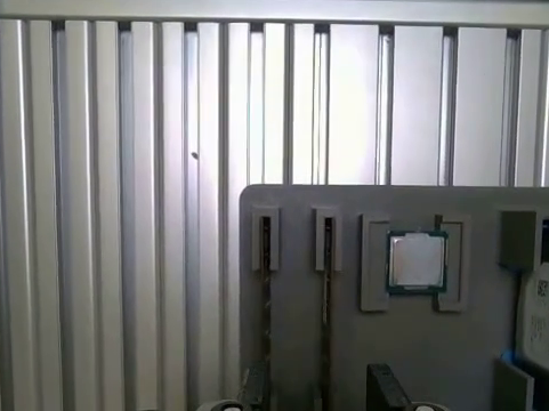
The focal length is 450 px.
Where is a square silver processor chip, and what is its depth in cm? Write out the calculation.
Position in the image: (417, 254)
Opposite edges: (417, 232), (417, 292)
Apparent size = 292 - 232 = 60 px
Real size ~ 3.6 cm
Depth = focal length * real size / apparent size = 450 * 3.6 / 60 = 27.0 cm
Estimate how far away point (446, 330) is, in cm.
28.0
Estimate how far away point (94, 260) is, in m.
0.282
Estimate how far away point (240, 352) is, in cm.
28.0
